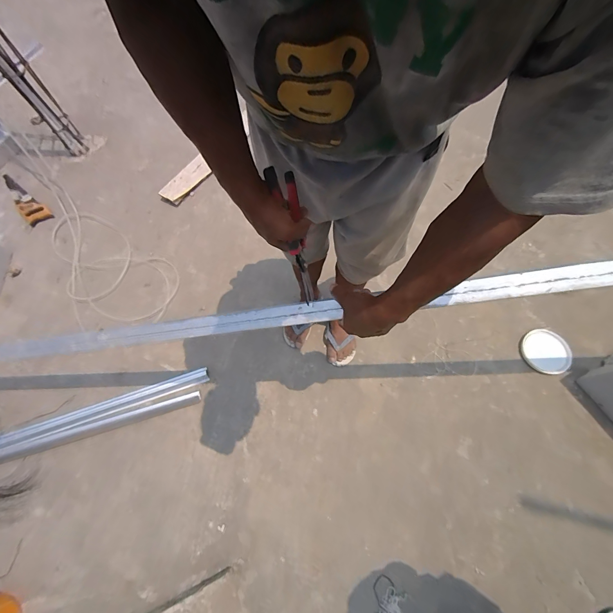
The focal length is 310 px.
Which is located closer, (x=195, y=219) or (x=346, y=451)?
(x=346, y=451)

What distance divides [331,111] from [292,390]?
2.926 ft

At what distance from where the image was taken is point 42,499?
92.9cm

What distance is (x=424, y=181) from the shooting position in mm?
540

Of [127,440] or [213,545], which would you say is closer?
[213,545]

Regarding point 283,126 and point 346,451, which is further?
point 346,451

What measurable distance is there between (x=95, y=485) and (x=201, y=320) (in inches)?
30.82

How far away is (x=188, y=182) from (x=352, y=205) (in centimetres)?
112.6

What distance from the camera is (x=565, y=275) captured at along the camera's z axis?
0.45 meters

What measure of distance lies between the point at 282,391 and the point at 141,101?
5.629 feet

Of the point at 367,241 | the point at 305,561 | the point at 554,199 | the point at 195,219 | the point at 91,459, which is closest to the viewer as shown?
the point at 554,199

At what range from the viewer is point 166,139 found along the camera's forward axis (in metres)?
1.47

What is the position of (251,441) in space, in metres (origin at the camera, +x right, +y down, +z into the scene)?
(-0.175, 0.430, 0.974)

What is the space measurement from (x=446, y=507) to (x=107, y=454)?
104.2cm

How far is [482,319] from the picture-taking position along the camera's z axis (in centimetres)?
115.5

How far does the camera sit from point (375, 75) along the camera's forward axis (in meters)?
0.25

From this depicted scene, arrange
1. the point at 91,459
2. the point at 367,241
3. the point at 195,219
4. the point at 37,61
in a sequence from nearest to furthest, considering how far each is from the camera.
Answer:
the point at 367,241 → the point at 91,459 → the point at 195,219 → the point at 37,61

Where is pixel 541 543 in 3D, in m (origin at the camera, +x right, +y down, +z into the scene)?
(0.653, 0.658, 0.849)

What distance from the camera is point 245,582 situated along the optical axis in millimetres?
828

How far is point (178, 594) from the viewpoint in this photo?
32.53 inches

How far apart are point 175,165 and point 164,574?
1.54 metres

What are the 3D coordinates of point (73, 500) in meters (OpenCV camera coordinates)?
(-0.711, 0.594, 0.934)

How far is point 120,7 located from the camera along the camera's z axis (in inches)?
10.22
